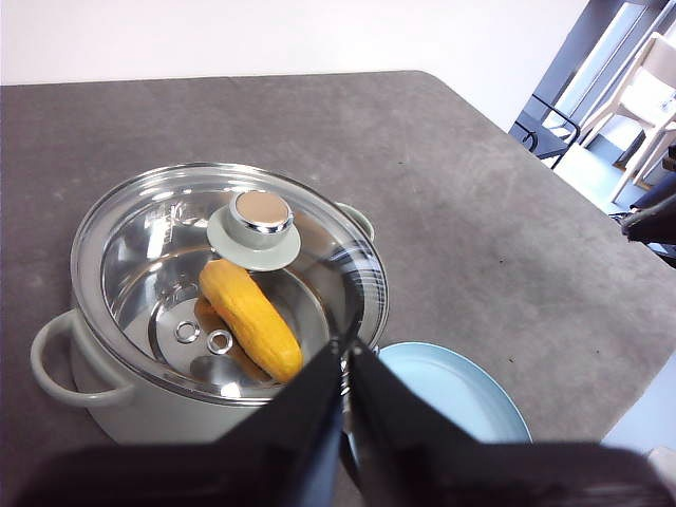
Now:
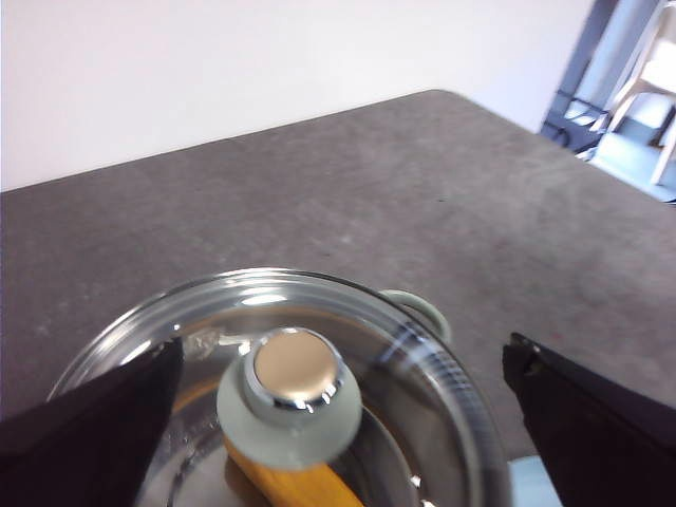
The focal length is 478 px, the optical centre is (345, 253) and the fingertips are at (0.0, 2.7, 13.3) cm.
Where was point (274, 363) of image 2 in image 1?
[249, 207]
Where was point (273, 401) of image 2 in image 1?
[246, 224]
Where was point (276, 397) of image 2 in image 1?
[248, 222]
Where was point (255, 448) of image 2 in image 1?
[228, 252]
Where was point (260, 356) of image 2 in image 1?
[240, 199]
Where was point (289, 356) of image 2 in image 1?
[259, 206]
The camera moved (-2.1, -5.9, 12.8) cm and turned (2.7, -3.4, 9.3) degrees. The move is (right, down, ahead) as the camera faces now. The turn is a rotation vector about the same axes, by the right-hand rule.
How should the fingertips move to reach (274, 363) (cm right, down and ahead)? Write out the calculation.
Same point in image 1: (249, 207)
Lens distortion: small
Corrected for the turn = (249, 207) rotated by (-2.7, 3.4, -9.3) degrees = (274, 244)
Shift in y = 244 - 363 = -119 px
Pixels from centre = 244 - 253 = -9 px
Depth = (focal length * move down - pixels from centre * move ahead) / shift = (478 * (-5.9) - (-9) * 12.8) / (-119) = (-2820.2 - (-115.2)) / (-119) = -2705 / (-119) = 22.7 cm
Right of the camera = (x - centre x) * depth / focal length = (274 - 345) * 22.7 / 478 = -3.4 cm
Down from the camera = (y - centre y) * depth / focal length = (363 - 253) * 22.7 / 478 = 5.2 cm
Offset = (right, down, depth) - fingertips = (-3.4, 5.2, 22.7) - (0.0, 2.7, 13.3) = (-3.4, 2.5, 9.4) cm
If I closed now, would that point be between the fingertips? no
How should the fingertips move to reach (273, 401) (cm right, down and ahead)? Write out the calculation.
Same point in image 1: (246, 224)
Lens distortion: small
Corrected for the turn = (246, 224) rotated by (-2.7, 3.4, -9.3) degrees = (274, 261)
Shift in y = 261 - 401 = -140 px
Pixels from centre = 261 - 253 = 8 px
Depth = (focal length * move down - pixels from centre * move ahead) / shift = (478 * (-5.9) - 8 * 12.8) / (-140) = (-2820.2 - 102.4) / (-140) = -2922.6 / (-140) = 20.9 cm
Right of the camera = (x - centre x) * depth / focal length = (273 - 345) * 20.9 / 478 = -3.1 cm
Down from the camera = (y - centre y) * depth / focal length = (401 - 253) * 20.9 / 478 = 6.5 cm
Offset = (right, down, depth) - fingertips = (-3.1, 6.5, 20.9) - (0.0, 2.7, 13.3) = (-3.1, 3.8, 7.6) cm
If I closed now, would that point be between the fingertips? no
